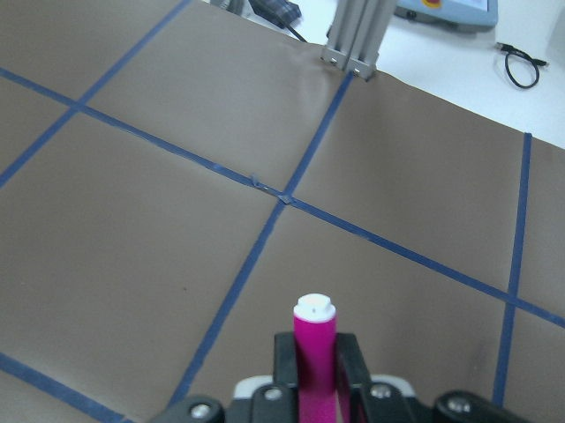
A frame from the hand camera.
Question: What is the distance between the camera and the pen at (315,374) (centimeters)?
Answer: about 15.0 centimeters

Question: From the camera's point of view, is the surface at (387,298) or the surface at (525,28) farther away?
Answer: the surface at (525,28)

Question: Along the viewing direction, how far away is the surface at (388,312) (centimeters)?
Answer: about 37.5 centimeters

Question: Is the surface at (15,401) nearer to the camera than the surface at (273,263), or the other way round?
Answer: the surface at (15,401)

Question: If I drew a straight line from the pen at (315,374) to the surface at (15,401), how long would it be (centimeters)?
Answer: about 26.7 centimeters

Question: how far away is the surface at (440,189) from the surface at (525,28)
Measure in centimeters.
Answer: about 54.7 centimeters

Question: Which is at a greater distance from the camera, the surface at (440,189) or the surface at (351,353)?
Answer: the surface at (440,189)

Question: Q: distance between the surface at (388,312) and the surface at (387,298) (centimeters)?
Answer: about 1.3 centimeters

